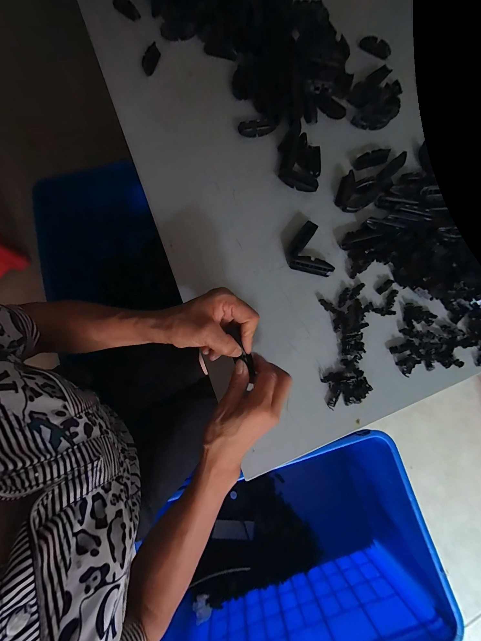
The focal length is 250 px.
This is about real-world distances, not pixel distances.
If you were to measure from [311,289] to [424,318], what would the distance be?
0.184m

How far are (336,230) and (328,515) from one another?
33.27 inches

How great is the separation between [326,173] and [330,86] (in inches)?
8.40

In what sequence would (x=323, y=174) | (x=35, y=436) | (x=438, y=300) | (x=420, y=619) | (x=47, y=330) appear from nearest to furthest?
(x=35, y=436)
(x=47, y=330)
(x=438, y=300)
(x=323, y=174)
(x=420, y=619)

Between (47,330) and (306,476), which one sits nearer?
(47,330)

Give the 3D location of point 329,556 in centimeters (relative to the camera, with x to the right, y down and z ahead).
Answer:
(27.5, 72.6, 76.8)

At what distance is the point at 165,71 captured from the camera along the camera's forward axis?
54.3 cm

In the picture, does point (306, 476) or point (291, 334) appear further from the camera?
point (306, 476)

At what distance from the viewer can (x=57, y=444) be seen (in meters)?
0.213

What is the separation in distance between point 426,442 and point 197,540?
98.5 centimetres

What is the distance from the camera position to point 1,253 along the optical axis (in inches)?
35.66

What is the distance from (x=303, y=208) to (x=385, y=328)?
9.70 inches

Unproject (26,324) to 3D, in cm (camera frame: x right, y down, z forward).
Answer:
(-25.9, 0.5, 30.2)

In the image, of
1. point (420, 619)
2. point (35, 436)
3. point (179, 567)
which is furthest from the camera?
point (420, 619)

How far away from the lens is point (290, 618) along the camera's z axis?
61.5cm

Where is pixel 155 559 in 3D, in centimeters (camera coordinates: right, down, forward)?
(-9.3, 26.1, 27.2)

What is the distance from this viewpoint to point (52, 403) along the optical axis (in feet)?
0.732

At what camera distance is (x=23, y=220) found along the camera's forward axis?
52.95 inches

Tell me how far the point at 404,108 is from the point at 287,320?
51.4 centimetres

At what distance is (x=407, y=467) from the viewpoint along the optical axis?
0.877 m

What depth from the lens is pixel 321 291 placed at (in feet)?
1.319

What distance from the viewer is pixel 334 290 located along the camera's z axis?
405mm

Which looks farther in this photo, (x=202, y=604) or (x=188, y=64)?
(x=202, y=604)
